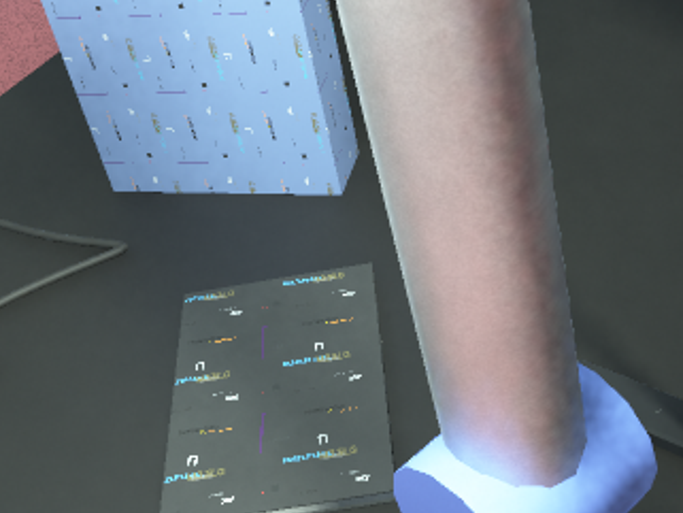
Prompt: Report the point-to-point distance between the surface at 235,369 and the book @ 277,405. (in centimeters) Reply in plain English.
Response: Going straight from the surface at 235,369 to the book @ 277,405 covers 4.4 centimeters.

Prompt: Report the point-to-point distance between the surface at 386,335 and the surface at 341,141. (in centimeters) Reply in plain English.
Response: Going straight from the surface at 386,335 to the surface at 341,141 covers 18.0 centimeters.

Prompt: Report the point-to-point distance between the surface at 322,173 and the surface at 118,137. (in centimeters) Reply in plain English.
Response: Going straight from the surface at 322,173 to the surface at 118,137 covers 16.0 centimeters.

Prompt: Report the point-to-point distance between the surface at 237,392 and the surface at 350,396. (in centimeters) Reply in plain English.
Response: Going straight from the surface at 237,392 to the surface at 350,396 covers 7.0 centimeters.

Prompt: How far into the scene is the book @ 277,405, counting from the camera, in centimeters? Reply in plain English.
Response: The distance from the camera to the book @ 277,405 comes out to 62.6 centimeters.

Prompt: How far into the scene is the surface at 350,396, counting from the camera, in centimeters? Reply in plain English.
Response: The surface at 350,396 has a depth from the camera of 62.1 centimeters.

